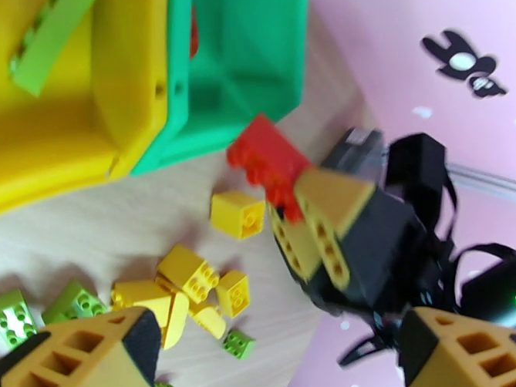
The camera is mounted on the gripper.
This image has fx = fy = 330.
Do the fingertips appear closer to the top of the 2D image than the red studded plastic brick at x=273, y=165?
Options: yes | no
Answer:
no
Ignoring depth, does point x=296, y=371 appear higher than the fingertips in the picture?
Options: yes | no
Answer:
no
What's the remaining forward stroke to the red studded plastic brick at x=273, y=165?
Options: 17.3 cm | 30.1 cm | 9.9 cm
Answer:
9.9 cm
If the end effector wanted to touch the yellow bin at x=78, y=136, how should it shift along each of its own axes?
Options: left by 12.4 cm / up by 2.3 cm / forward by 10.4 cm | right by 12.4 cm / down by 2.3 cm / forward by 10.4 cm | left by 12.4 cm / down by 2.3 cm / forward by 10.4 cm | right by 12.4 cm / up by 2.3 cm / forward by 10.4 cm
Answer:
left by 12.4 cm / up by 2.3 cm / forward by 10.4 cm
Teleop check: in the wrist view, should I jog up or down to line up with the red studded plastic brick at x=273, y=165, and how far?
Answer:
Up by 0.5 cm
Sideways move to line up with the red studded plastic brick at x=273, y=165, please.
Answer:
Left by 0.4 cm
